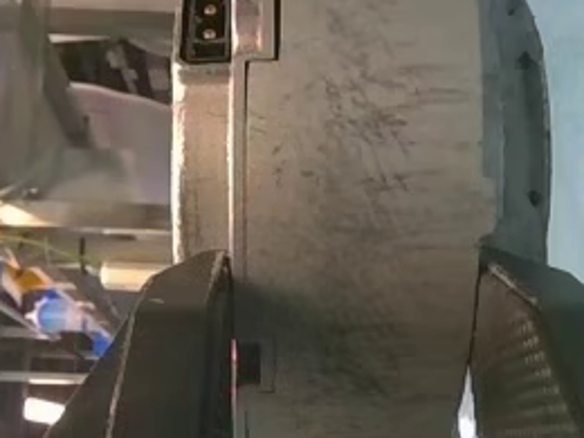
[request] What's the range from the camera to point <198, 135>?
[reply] approx. 105 millimeters
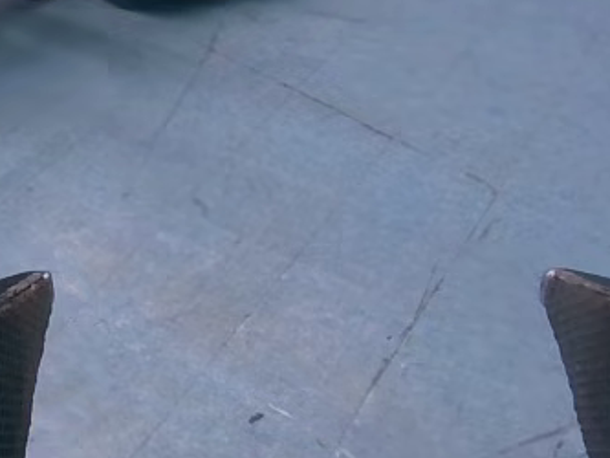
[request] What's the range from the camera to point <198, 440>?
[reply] approx. 155 millimeters
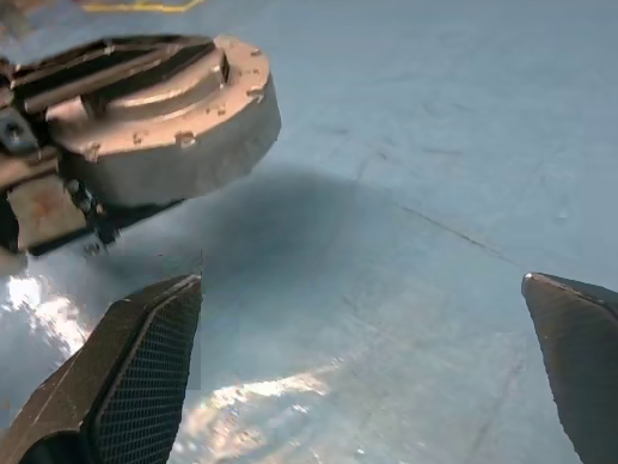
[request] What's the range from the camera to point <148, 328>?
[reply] approx. 75 millimeters
